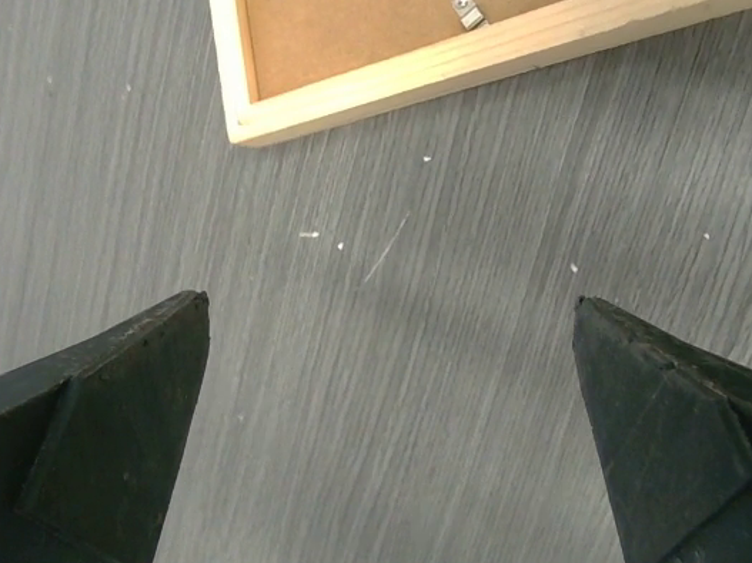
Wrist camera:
How far does the hand have to reach forward to get level with the small metal clip (m)?
=> I'd say 0.134 metres.
Looking at the image, does the small metal clip sit to the right of the end effector? (Y/N)
=> Y
